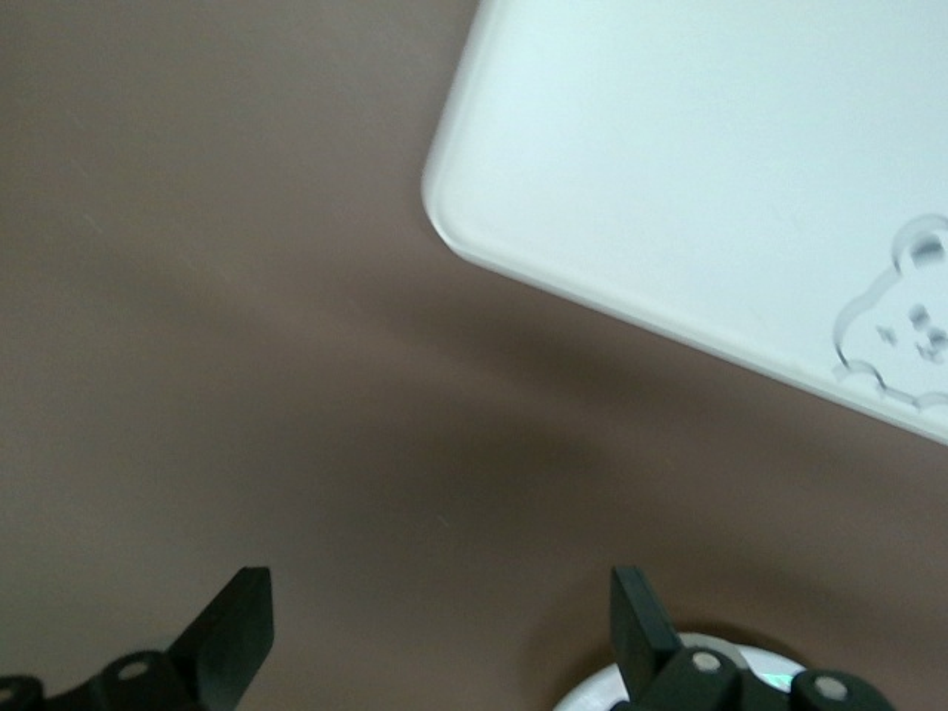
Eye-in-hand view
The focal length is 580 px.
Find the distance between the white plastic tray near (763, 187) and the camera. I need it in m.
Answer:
0.310
